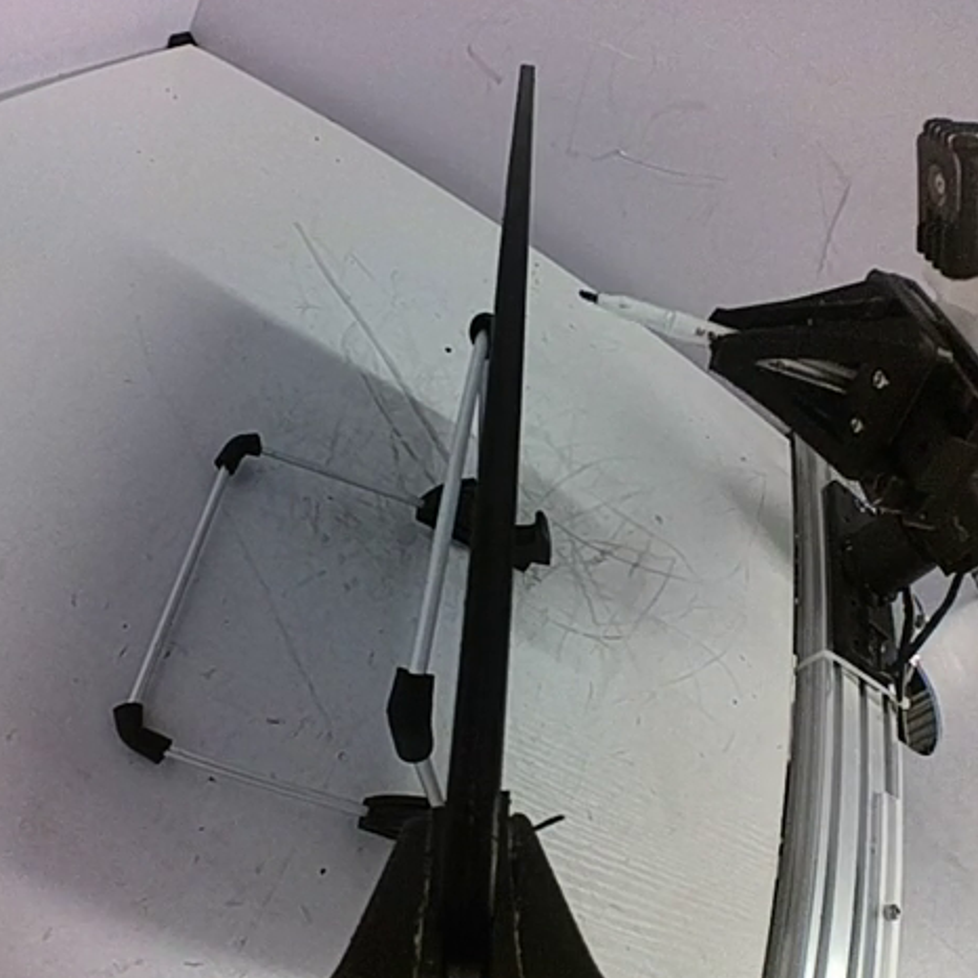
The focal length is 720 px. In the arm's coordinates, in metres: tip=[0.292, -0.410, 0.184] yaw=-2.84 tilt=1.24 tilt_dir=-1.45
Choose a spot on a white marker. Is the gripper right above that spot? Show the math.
White marker: pixel (681, 326)
Going straight down, the gripper lands at: (245, 931)
Error right in the image ≈ 0.085 m
Error up in the image ≈ 0.183 m
Image right, in the arm's axes = (cos(yaw), sin(yaw)) = (cos(-2.84), sin(-2.84)) = (-0.955, -0.297)
Image up, in the arm's axes = (-sin(yaw), cos(yaw)) = (0.297, -0.955)
Move = error right · image right + error up · image up = 0.085 · (-0.955, -0.297) + 0.183 · (0.297, -0.955) = (-0.027, -0.200) m
New position = tip + move = (0.292, -0.410) + (-0.027, -0.200) = (0.265, -0.610) m
Length of the move = √((-0.027)² + (-0.200)²) = 0.202 m
Lined up (within 0.02 m)? 0.202 ≥ 0.02, so no
